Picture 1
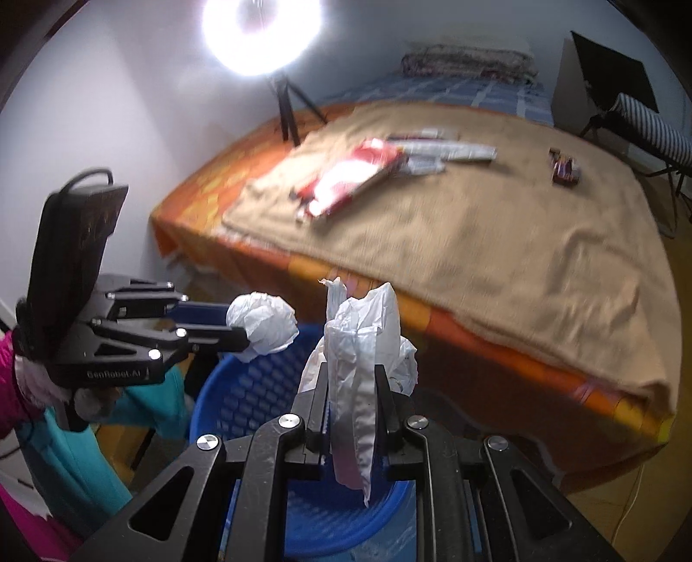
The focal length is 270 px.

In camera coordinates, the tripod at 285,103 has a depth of 0.440 meters.
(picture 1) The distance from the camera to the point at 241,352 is 0.177 meters.
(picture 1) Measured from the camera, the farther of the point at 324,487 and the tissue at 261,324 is the point at 324,487.
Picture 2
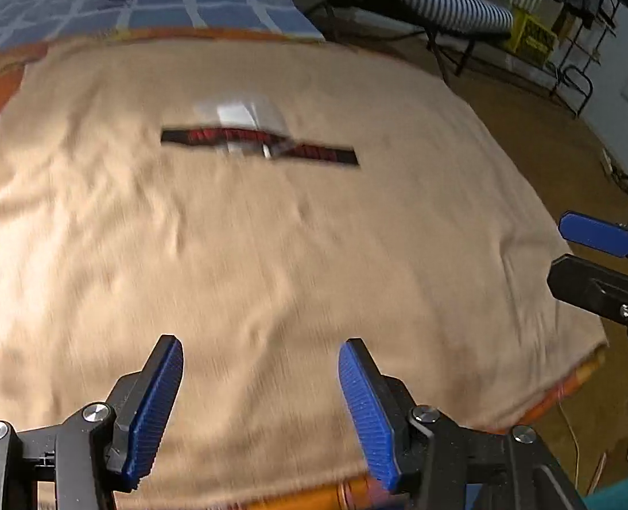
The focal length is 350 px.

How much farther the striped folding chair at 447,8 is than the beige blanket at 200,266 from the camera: 0.593 meters.
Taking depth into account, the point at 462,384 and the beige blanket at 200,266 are 0.209 meters apart.
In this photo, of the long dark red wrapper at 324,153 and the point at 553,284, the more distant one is the long dark red wrapper at 324,153.
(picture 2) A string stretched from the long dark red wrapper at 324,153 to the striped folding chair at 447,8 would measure 0.903 meters.
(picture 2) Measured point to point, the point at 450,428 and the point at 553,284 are 0.084 meters apart.
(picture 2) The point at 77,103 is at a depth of 0.277 meters.
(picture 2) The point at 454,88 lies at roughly 1.451 meters from the camera.
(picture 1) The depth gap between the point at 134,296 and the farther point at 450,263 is 0.071 meters.
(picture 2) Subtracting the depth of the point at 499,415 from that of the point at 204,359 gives -0.041 meters.
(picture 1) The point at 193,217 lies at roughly 0.472 meters from the camera.
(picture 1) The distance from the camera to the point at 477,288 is 0.205 meters.
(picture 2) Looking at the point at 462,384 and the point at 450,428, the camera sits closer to the point at 450,428.
